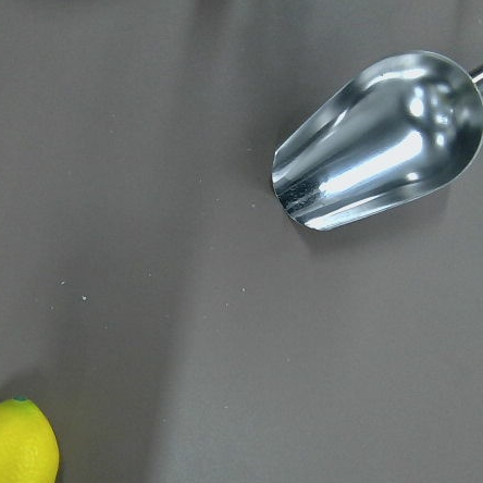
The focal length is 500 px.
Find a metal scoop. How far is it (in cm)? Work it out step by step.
Location: (401, 128)
Edges: (403, 54), (461, 171)
Size in the image = √((461 − 403)² + (171 − 54)²) = 131 px
Actual size ≈ 9.0 cm
Depth = focal length × actual size ÷ size in the image = 500 × 9.0 ÷ 131 = 34.4 cm
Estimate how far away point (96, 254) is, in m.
0.375
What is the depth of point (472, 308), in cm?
37.1
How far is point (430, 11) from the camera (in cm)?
38.3
